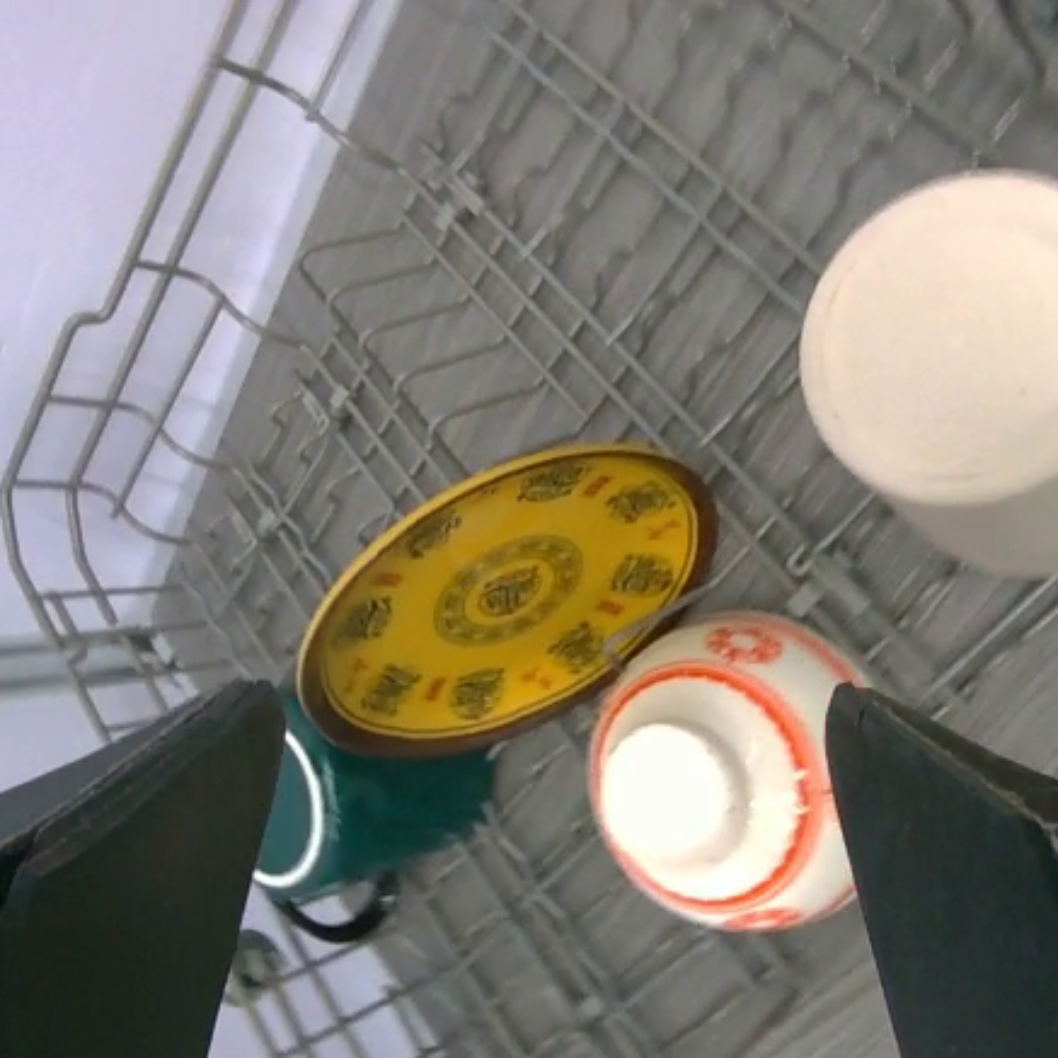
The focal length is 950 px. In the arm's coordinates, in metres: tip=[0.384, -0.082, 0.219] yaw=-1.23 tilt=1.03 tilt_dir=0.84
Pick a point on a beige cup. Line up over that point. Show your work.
Beige cup: pixel (1003, 381)
Going straight down, the gripper lands at: (944, 630)
Error right in the picture ≈ 0.051 m
Error up in the picture ≈ 0.054 m
Picture right, in the arm's axes = (cos(yaw), sin(yaw)) = (cos(-1.23), sin(-1.23)) = (0.334, -0.942)
Picture up, in the arm's axes = (-sin(yaw), cos(yaw)) = (0.942, 0.334)
Move = error right × picture right + error up × picture up = 0.051 × (0.334, -0.942) + 0.054 × (0.942, 0.334) = (0.068, -0.030) m
New position = tip + move = (0.384, -0.082) + (0.068, -0.030) = (0.452, -0.112) m
Distance to move = √(0.068² + (-0.030)²) = 0.074 m
Lined up before the move (within 0.02 m)? 0.074 ≥ 0.02, so no
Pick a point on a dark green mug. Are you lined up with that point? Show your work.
Dark green mug: pixel (354, 817)
Going straight down, the gripper lands at: (944, 630)
Error right in the picture ≈ -0.189 m
Error up in the picture ≈ -0.073 m
Picture right, in the arm's axes = (cos(yaw), sin(yaw)) = (cos(-1.23), sin(-1.23)) = (0.334, -0.942)
Picture up, in the arm's axes = (-sin(yaw), cos(yaw)) = (0.942, 0.334)
Move = error right × picture right + error up × picture up = -0.189 × (0.334, -0.942) + (-0.073) × (0.942, 0.334) = (-0.132, 0.154) m
New position = tip + move = (0.384, -0.082) + (-0.132, 0.154) = (0.252, 0.072) m
Distance to move = √((-0.132)² + 0.154²) = 0.203 m
Lined up (within 0.02 m)? 0.203 ≥ 0.02, so no
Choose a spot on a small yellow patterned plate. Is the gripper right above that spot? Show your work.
Small yellow patterned plate: pixel (470, 618)
Going straight down, the gripper lands at: (944, 630)
Error right in the picture ≈ -0.136 m
Error up in the picture ≈ 0.004 m
Picture right, in the arm's axes = (cos(yaw), sin(yaw)) = (cos(-1.23), sin(-1.23)) = (0.334, -0.942)
Picture up, in the arm's axes = (-sin(yaw), cos(yaw)) = (0.942, 0.334)
Move = error right × picture right + error up × picture up = -0.136 × (0.334, -0.942) + 0.004 × (0.942, 0.334) = (-0.042, 0.129) m
New position = tip + move = (0.384, -0.082) + (-0.042, 0.129) = (0.342, 0.047) m
Distance to move = √((-0.042)² + 0.129²) = 0.136 m
Lined up (within 0.02 m)? 0.136 ≥ 0.02, so no
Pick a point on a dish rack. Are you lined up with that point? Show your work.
Dish rack: pixel (579, 219)
Going straight down, the gripper lands at: (944, 630)
Error right in the picture ≈ -0.140 m
Error up in the picture ≈ 0.161 m
Picture right, in the arm's axes = (cos(yaw), sin(yaw)) = (cos(-1.23), sin(-1.23)) = (0.334, -0.942)
Picture up, in the arm's axes = (-sin(yaw), cos(yaw)) = (0.942, 0.334)
Move = error right × picture right + error up × picture up = -0.140 × (0.334, -0.942) + 0.161 × (0.942, 0.334) = (0.105, 0.186) m
New position = tip + move = (0.384, -0.082) + (0.105, 0.186) = (0.489, 0.104) m
Distance to move = √(0.105² + 0.186²) = 0.214 m
Lined up (within 0.02 m)? 0.214 ≥ 0.02, so no
